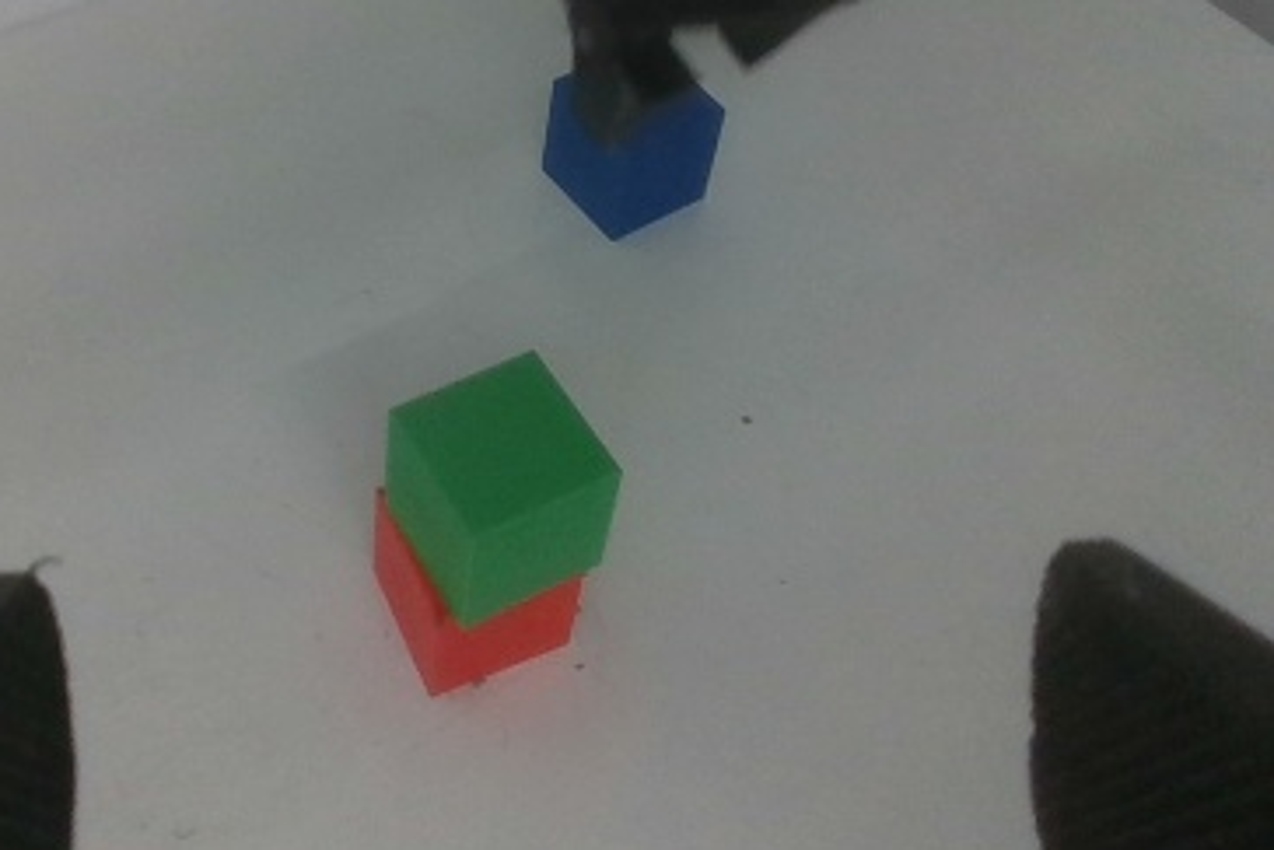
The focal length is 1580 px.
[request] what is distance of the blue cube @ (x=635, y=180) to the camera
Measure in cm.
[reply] The depth is 62.1 centimeters.
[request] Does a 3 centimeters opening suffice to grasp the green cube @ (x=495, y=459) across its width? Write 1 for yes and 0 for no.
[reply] 0
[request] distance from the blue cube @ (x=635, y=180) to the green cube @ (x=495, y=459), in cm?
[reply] 20.2 centimeters or so.
